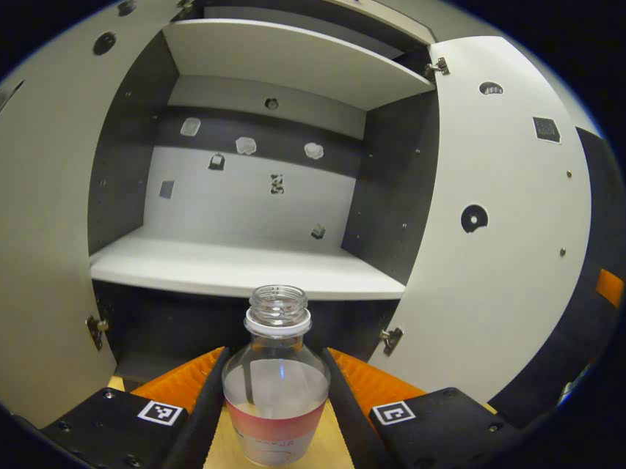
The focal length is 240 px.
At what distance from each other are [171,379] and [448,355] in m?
0.298

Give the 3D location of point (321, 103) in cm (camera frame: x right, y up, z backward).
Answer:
(3.4, 37.7, -51.1)

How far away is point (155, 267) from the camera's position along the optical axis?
0.236m

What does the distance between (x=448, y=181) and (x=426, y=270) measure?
0.152 metres

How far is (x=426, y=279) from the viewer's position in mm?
306

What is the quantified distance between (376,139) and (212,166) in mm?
389

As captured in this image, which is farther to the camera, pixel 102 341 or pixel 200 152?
pixel 200 152

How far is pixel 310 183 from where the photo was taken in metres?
0.551

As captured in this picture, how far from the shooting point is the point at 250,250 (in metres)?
0.415

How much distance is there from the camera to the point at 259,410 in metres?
0.082

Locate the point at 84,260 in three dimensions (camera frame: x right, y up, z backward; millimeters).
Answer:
(-250, -27, -165)

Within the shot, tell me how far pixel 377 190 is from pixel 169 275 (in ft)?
1.434

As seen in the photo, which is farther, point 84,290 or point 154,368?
point 154,368

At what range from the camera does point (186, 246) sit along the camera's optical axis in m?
0.355

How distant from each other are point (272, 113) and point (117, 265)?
1.566 feet

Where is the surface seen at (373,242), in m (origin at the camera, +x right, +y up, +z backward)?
(0.127, -0.019, -0.483)

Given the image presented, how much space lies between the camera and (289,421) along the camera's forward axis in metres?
0.083

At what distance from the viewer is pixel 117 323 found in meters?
0.264

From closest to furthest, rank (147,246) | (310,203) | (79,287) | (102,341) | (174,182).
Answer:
(79,287) < (102,341) < (147,246) < (174,182) < (310,203)

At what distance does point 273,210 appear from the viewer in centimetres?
53.8

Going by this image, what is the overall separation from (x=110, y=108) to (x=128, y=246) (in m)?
0.239

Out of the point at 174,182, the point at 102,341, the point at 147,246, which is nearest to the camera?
the point at 102,341

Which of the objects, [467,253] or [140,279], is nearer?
[140,279]
